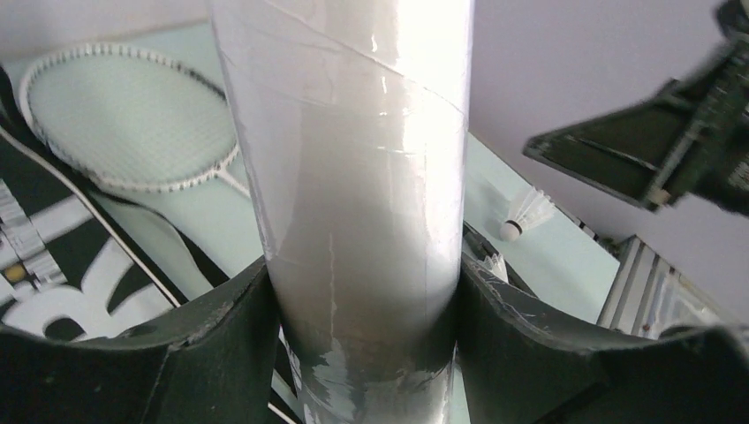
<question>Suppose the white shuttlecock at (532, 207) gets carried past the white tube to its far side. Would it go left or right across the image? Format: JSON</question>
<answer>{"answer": "left"}</answer>
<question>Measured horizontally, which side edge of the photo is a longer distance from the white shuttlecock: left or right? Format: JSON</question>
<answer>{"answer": "left"}</answer>
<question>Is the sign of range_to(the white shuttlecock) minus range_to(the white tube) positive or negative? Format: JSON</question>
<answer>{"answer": "positive"}</answer>
